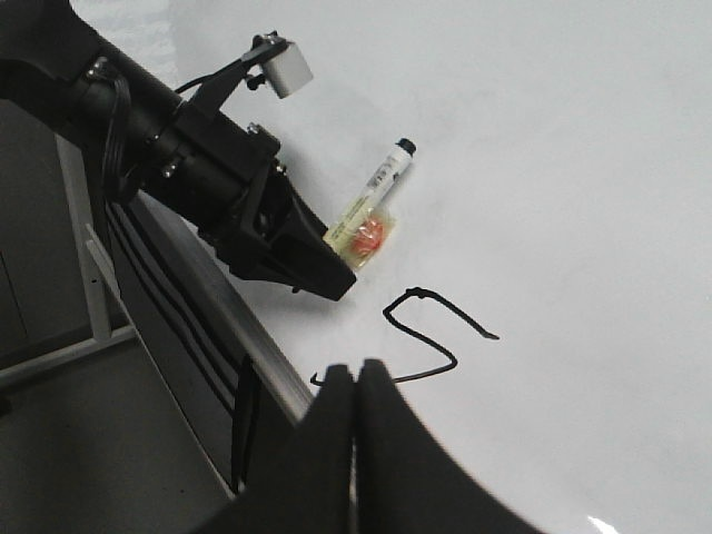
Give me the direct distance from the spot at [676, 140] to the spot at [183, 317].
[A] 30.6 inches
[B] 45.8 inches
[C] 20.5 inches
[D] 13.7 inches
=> [C] 20.5 inches
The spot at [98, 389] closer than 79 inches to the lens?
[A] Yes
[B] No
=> [A] Yes
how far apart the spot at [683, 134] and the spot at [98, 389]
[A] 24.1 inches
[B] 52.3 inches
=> [B] 52.3 inches
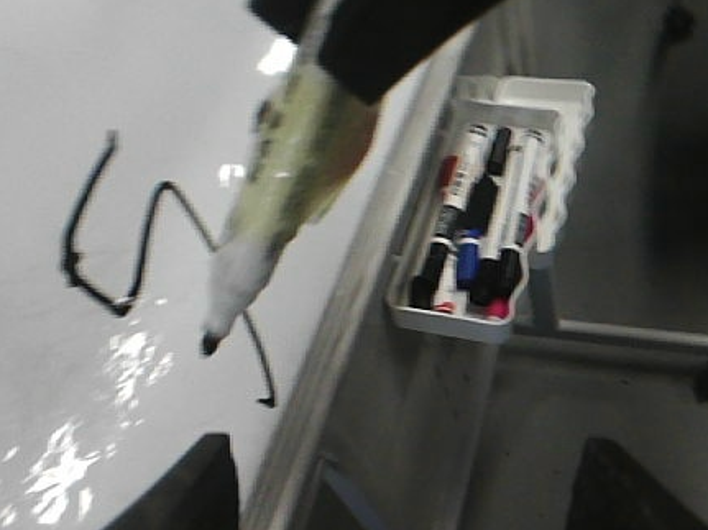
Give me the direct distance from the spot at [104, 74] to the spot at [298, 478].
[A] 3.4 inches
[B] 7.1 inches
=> [B] 7.1 inches
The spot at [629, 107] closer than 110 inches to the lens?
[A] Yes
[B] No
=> [A] Yes
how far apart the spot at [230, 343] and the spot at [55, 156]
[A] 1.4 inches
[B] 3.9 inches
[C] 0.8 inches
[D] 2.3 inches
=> [B] 3.9 inches
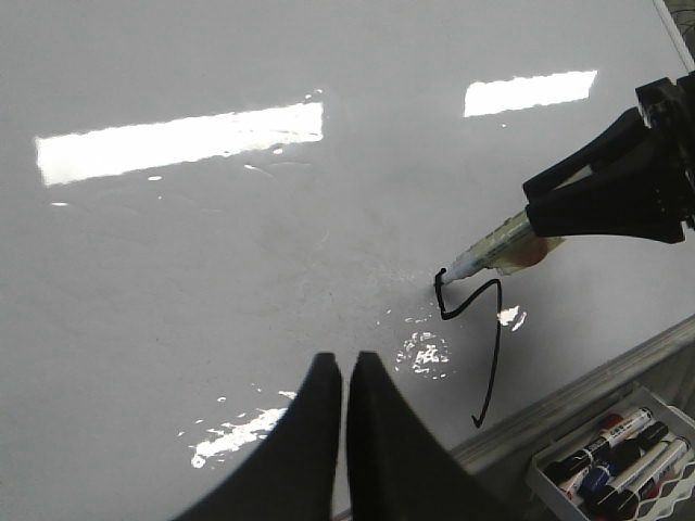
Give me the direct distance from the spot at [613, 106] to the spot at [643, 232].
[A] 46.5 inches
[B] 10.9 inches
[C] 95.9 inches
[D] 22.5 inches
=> [B] 10.9 inches
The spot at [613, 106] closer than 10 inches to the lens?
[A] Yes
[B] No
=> [B] No
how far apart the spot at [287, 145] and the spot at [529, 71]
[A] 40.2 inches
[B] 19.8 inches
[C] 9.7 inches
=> [C] 9.7 inches
